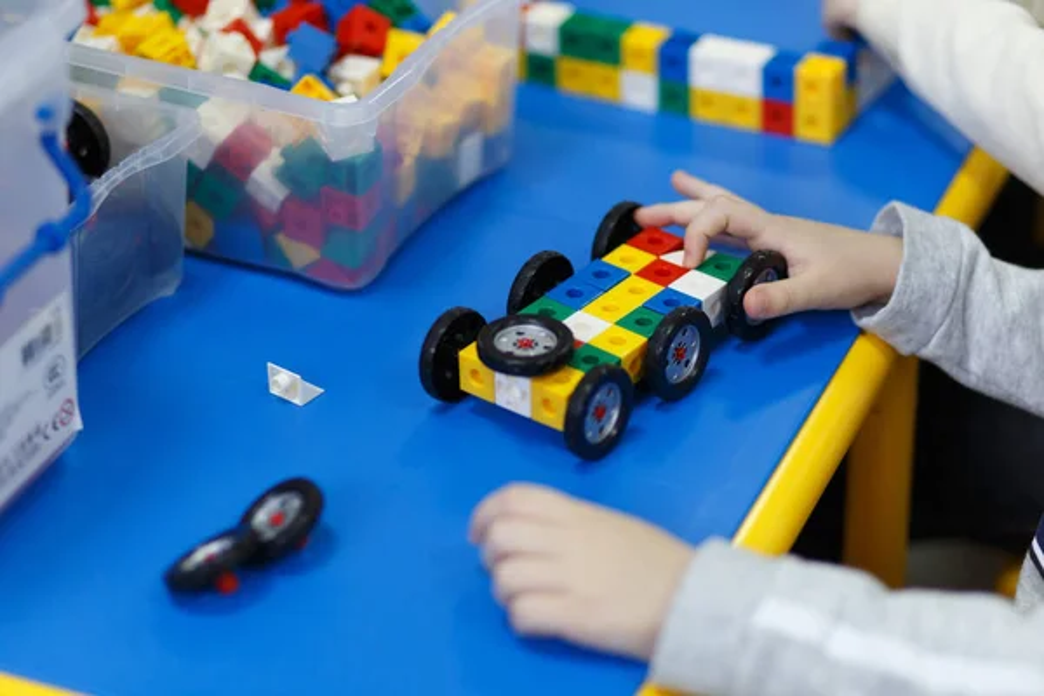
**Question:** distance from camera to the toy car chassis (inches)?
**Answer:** Approximately 38.6 inches.

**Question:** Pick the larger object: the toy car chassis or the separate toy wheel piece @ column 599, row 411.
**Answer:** The toy car chassis.

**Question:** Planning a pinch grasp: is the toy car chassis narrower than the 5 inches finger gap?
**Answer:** Yep.

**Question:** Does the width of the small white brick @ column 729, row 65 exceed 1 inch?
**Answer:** Yep.

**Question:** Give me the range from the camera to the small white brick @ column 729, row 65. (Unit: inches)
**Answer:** Approximately 47.6 inches.

